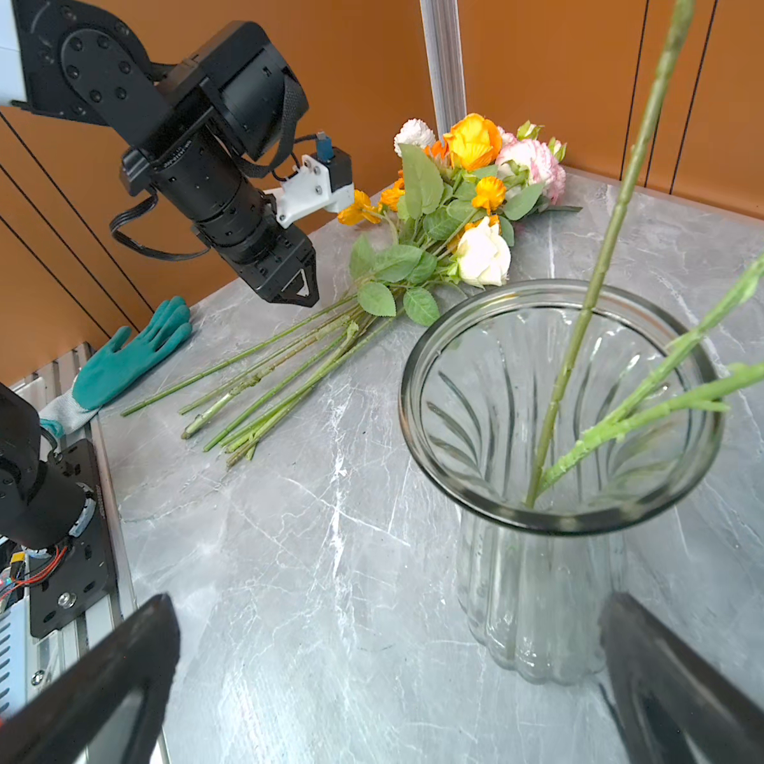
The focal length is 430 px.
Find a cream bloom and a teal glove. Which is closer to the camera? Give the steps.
Cream bloom: at (481, 253), depth ≈ 47.2 cm
Teal glove: at (125, 359), depth ≈ 57.6 cm
Comparison: 47.2 < 57.6
Answer: cream bloom
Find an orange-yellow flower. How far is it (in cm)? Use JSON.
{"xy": [473, 139], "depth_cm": 51.9}
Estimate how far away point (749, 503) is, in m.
0.303
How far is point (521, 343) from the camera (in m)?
0.183
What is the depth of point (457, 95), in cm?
78.4
